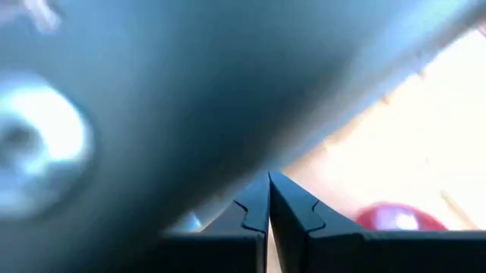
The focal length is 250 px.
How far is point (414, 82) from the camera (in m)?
0.170
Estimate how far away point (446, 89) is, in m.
0.169
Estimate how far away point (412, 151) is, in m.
0.157
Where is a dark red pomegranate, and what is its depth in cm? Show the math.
Pixel: (385, 216)
Opposite edges: (357, 216), (432, 216)
Size in pixels = 432 − 357 = 75 px
Real size ≈ 4.6 cm
Distance = focal length × real size / size in pixels = 250 × 4.6 / 75 = 15.3 cm
